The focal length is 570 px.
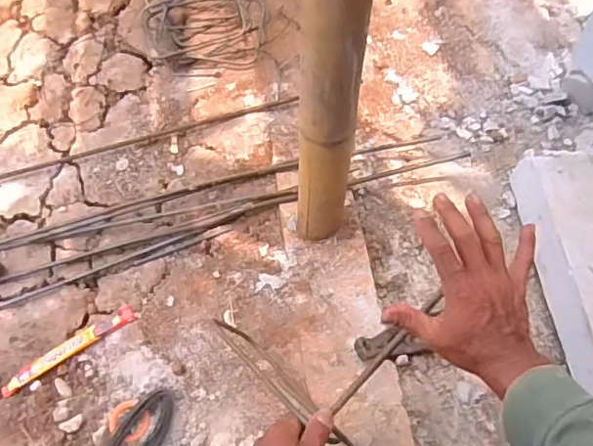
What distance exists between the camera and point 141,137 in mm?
1018

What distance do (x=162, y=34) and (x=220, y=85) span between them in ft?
0.535

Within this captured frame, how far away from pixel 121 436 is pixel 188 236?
309mm

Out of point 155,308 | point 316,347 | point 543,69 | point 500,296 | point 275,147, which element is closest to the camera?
point 500,296

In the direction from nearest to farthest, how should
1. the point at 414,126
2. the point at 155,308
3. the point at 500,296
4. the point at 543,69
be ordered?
the point at 500,296 < the point at 155,308 < the point at 414,126 < the point at 543,69

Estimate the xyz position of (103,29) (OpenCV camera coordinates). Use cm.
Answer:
(-39.3, -39.1, 113.0)

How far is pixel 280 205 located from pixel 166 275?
0.209 metres

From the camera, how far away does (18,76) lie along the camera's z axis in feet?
3.667

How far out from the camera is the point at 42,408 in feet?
2.646

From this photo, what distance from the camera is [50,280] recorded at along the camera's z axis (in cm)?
91.3

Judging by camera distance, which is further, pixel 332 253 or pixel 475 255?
pixel 332 253

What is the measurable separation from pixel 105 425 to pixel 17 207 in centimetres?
42.8

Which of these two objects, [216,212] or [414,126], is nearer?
[216,212]

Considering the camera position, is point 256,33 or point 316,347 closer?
point 316,347

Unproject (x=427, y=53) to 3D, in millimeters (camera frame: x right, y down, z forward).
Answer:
(270, -352, 1190)

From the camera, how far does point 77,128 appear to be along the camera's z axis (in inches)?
41.14

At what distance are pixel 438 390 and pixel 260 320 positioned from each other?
0.252 m

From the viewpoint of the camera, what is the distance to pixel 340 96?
59.9 cm

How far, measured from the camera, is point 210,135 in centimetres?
99.4

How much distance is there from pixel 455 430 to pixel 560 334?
0.221 metres

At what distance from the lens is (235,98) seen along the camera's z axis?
1.028 m

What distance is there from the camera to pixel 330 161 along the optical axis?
2.284 ft

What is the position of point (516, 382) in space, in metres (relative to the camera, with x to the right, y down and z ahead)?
(0.180, 0.131, 0.483)
